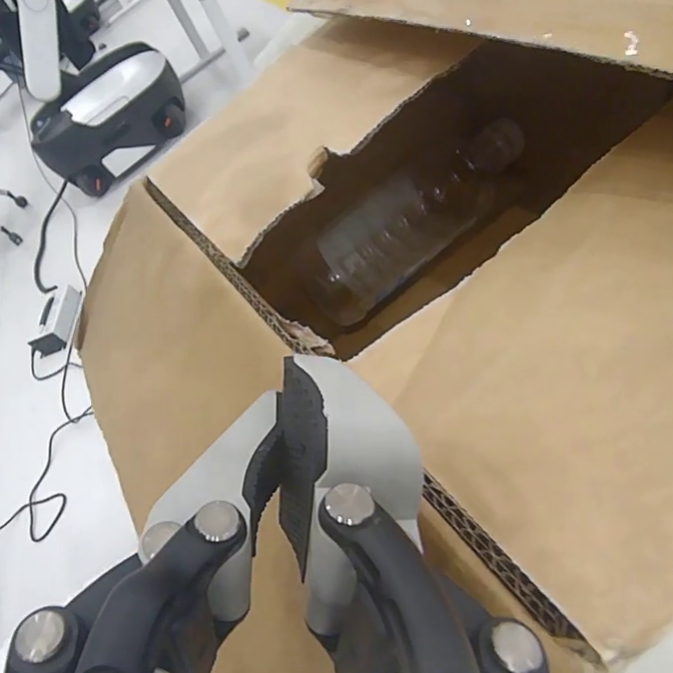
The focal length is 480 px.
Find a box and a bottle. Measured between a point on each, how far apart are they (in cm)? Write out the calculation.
Box: pixel (621, 370), depth ≈ 11.9 cm
Bottle: pixel (385, 237), depth ≈ 34.3 cm
Difference in the image plane ≈ 10.8 cm
Depth difference = 34.3 − 11.9 = 22.4 cm
Straight-line distance = √(difference in the image plane² + depth difference²) = √(10.8² + 22.4²) = 24.9 cm
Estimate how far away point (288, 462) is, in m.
0.115
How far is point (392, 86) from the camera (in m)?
0.204
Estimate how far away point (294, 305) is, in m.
0.357
